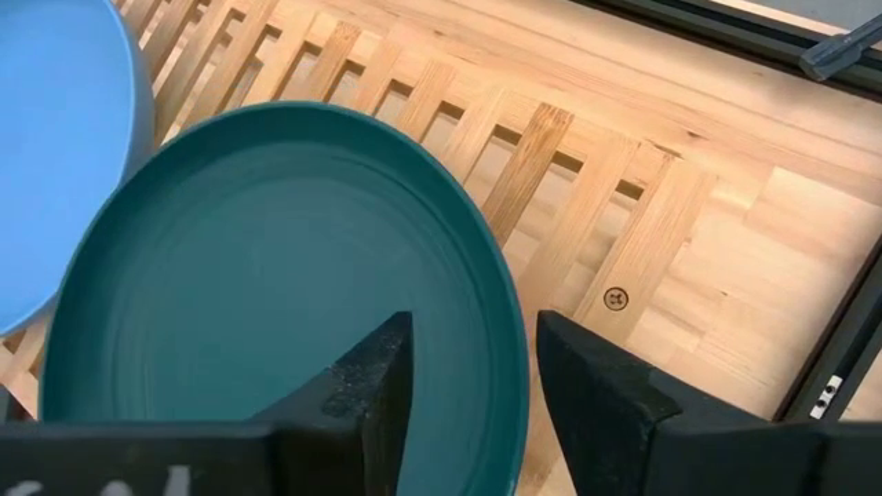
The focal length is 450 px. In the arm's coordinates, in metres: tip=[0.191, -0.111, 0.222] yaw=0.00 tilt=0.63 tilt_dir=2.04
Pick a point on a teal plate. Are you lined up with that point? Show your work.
Teal plate: at (292, 228)
Where the gripper would land if it went straight down: (505, 330)
Error right in the image ≈ -0.085 m
Error up in the image ≈ 0.041 m
Image right, in the arm's axes = (cos(yaw), sin(yaw)) = (cos(0.00), sin(0.00)) = (1.000, 0.000)
Image up, in the arm's axes = (-sin(yaw), cos(yaw)) = (0.000, 1.000)
Move = error right · image right + error up · image up = -0.085 · (1.000, 0.000) + 0.041 · (0.000, 1.000) = (-0.085, 0.041) m
Goal = tip + move = (0.191, -0.111) + (-0.085, 0.041) = (0.106, -0.070) m
Length of the move = √((-0.085)² + 0.041²) = 0.094 m
Lined up (within 0.02 m)? 0.094 ≥ 0.02, so no
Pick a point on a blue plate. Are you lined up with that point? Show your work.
Blue plate: at (75, 83)
Where the gripper would land if it went straight down: (505, 330)
Error right in the image ≈ -0.220 m
Error up in the image ≈ 0.127 m
Image right, in the arm's axes = (cos(yaw), sin(yaw)) = (cos(0.00), sin(0.00)) = (1.000, 0.000)
Image up, in the arm's axes = (-sin(yaw), cos(yaw)) = (0.000, 1.000)
Move = error right · image right + error up · image up = -0.220 · (1.000, 0.000) + 0.127 · (0.000, 1.000) = (-0.220, 0.127) m
Goal = tip + move = (0.191, -0.111) + (-0.220, 0.127) = (-0.029, 0.016) m
Length of the move = √((-0.220)² + 0.127²) = 0.254 m
Lined up (within 0.02 m)? 0.254 ≥ 0.02, so no
